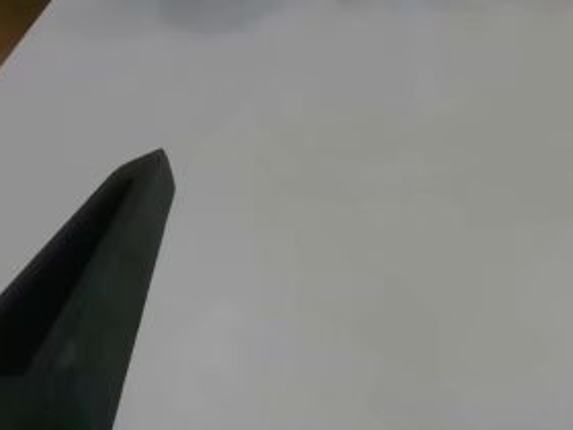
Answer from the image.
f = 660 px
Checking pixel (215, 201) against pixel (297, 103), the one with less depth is pixel (215, 201).
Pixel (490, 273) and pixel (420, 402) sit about 7 centimeters from each other.
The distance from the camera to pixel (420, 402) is 25 centimeters.
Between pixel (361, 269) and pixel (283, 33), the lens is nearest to pixel (361, 269).
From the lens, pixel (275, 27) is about 46 centimeters away.
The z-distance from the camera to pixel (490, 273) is 29 centimeters.
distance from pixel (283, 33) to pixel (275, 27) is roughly 1 centimeter
